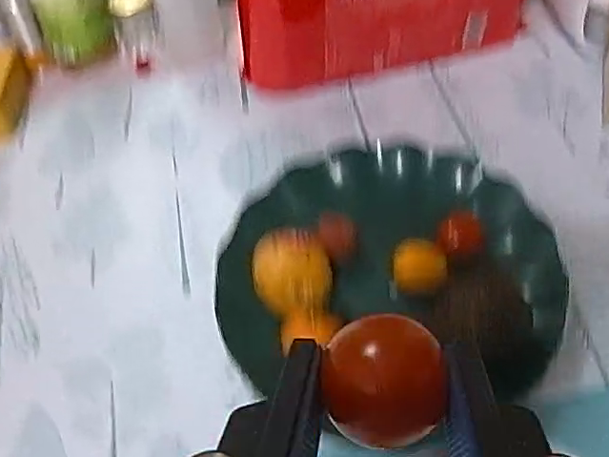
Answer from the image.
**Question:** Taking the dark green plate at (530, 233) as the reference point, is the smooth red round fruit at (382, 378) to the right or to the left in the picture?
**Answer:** Left.

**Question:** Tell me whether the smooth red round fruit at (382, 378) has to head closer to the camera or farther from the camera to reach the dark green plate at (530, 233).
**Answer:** Farther.

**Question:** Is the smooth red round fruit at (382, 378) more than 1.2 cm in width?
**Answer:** Yes.

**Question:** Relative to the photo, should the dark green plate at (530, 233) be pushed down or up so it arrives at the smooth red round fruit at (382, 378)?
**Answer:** Down.

